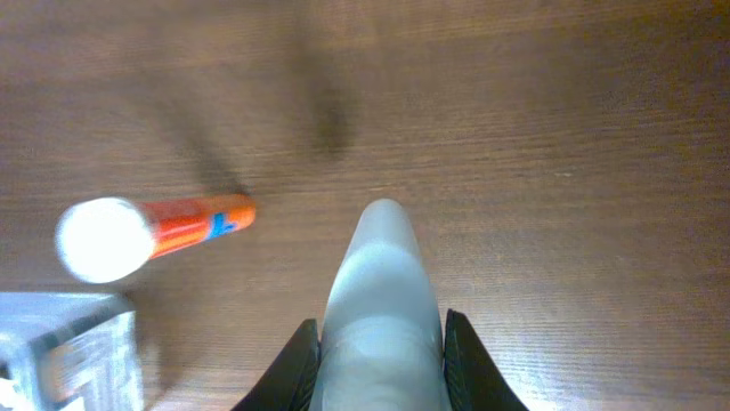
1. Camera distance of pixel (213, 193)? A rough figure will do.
0.29 meters.
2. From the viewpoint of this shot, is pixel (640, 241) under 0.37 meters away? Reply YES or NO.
YES.
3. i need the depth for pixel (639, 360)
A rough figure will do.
0.27 meters.
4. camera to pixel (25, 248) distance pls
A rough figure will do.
0.31 meters.
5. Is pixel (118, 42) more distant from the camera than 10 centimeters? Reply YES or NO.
YES.
